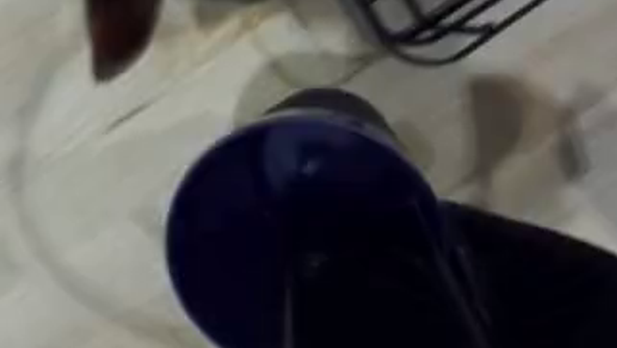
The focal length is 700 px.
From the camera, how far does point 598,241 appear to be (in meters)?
0.403

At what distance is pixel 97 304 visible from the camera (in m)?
0.387

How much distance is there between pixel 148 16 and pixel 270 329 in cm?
9.2

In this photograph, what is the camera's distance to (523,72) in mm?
390

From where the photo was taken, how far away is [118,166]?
1.247 feet

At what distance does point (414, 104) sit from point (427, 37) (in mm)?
37

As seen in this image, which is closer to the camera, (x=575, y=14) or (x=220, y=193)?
(x=220, y=193)

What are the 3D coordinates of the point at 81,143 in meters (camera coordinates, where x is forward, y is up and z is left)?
(0.377, 0.017, 0.124)

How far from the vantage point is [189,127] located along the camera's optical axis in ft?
1.248

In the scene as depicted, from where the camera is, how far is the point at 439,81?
0.388 m

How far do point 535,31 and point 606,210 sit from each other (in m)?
0.108

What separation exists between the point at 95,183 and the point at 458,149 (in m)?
0.202

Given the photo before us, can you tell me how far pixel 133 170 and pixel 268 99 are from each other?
8.4 centimetres

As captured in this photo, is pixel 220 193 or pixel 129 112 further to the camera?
pixel 129 112

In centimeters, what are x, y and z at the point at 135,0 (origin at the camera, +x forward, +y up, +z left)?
(15.4, 3.8, 3.8)

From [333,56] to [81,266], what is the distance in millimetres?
181

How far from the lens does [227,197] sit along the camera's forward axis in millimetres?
192

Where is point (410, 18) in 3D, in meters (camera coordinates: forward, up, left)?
(0.382, 0.084, -0.055)

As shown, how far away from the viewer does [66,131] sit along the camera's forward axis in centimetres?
37.6

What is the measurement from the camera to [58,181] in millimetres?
379
